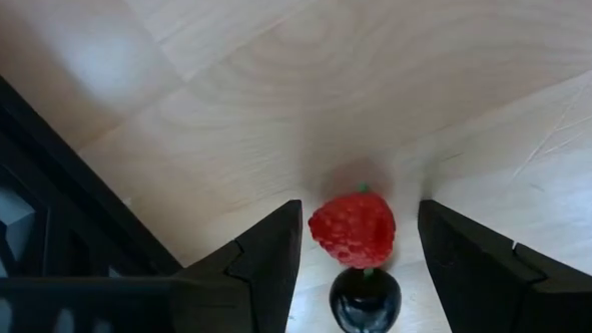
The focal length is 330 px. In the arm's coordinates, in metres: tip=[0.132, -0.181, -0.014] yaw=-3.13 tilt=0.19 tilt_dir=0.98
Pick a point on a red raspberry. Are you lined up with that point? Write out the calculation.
Red raspberry: pixel (353, 229)
Where the gripper would land: (353, 212)
Gap right in the image ≈ 0.000 m
Gap up in the image ≈ 0.001 m
Image right, in the arm's axes = (cos(yaw), sin(yaw)) = (cos(-3.13), sin(-3.13)) = (-1.000, -0.012)
Image up, in the arm's axes = (-sin(yaw), cos(yaw)) = (0.012, -1.000)
Move = gap right × image right + gap up × image up = 0.000 × (-1.000, -0.012) + 0.001 × (0.012, -1.000) = (0.000, -0.001) m
Goal = tip + move = (0.132, -0.181) + (0.000, -0.001) = (0.132, -0.182) m
Distance to move = √(0.000² + (-0.001)²) = 0.001 m
Lined up (within 0.02 m)? 0.001 < 0.02, so yes
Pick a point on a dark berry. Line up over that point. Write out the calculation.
Dark berry: pixel (365, 300)
Where the gripper would land: (353, 212)
Gap right in the image ≈ 0.006 m
Gap up in the image ≈ -0.031 m
Image right, in the arm's axes = (cos(yaw), sin(yaw)) = (cos(-3.13), sin(-3.13)) = (-1.000, -0.012)
Image up, in the arm's axes = (-sin(yaw), cos(yaw)) = (0.012, -1.000)
Move = gap right × image right + gap up × image up = 0.006 × (-1.000, -0.012) + (-0.031) × (0.012, -1.000) = (-0.006, 0.031) m
Goal = tip + move = (0.132, -0.181) + (-0.006, 0.031) = (0.126, -0.150) m
Distance to move = √((-0.006)² + 0.031²) = 0.032 m
Lined up before moving (within 0.02 m)? 0.032 ≥ 0.02, so no
